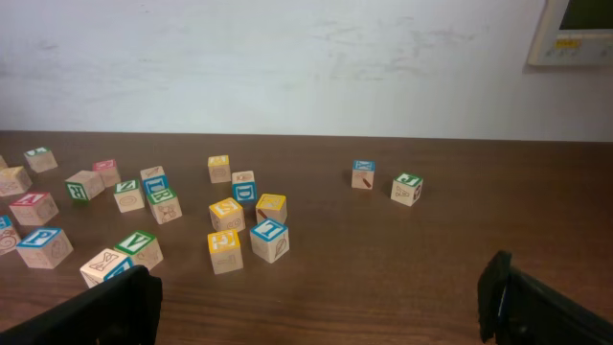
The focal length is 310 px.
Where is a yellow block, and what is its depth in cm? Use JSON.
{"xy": [224, 242], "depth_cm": 31.6}
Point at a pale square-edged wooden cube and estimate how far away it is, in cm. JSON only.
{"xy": [109, 264], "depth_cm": 29.4}
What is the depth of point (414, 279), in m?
0.311
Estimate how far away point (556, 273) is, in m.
0.314
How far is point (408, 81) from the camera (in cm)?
56.3
